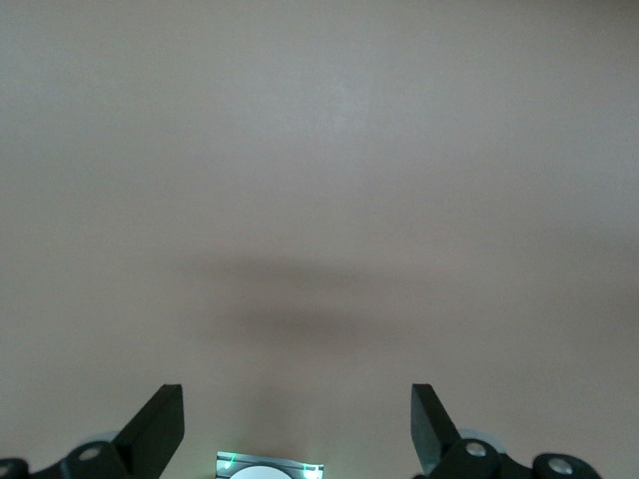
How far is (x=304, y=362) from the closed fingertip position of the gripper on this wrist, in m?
0.517

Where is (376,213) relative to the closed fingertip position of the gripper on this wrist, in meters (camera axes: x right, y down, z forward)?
(0.096, -0.111, 0.449)

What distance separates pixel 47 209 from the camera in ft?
2.033

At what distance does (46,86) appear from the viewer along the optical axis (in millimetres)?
585

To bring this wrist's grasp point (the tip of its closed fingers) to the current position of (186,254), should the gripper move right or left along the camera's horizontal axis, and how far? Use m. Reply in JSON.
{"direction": "left", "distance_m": 0.212}

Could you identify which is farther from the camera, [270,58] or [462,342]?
[462,342]

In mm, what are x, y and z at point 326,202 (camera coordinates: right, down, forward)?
(7, -66, 611)

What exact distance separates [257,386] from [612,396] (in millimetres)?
615

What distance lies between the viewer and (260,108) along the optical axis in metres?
0.586

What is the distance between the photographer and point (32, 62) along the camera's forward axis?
0.579 meters

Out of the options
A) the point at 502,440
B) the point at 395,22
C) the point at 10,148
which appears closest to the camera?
the point at 395,22

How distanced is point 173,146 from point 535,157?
561mm

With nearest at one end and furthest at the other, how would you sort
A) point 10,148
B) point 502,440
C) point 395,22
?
point 395,22
point 10,148
point 502,440

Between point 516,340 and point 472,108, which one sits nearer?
point 472,108

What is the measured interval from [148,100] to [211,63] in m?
0.112

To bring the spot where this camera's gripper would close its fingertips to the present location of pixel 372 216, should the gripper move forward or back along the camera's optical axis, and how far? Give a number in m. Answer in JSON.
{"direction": "forward", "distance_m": 0.450}

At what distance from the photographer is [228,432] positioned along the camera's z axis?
0.689 m

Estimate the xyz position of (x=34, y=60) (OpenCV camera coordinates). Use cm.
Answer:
(-43.4, -27.7, 57.9)

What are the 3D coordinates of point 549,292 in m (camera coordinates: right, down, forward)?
(0.374, 0.081, 0.632)

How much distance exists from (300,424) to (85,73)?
0.669m

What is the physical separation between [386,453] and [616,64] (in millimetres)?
728

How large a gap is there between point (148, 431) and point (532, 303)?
65.5 centimetres

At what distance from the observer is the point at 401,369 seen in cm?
66.1

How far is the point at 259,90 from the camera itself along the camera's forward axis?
58.2cm

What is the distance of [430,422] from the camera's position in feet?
0.395

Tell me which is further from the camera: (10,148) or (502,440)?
(502,440)

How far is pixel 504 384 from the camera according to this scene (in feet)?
2.175
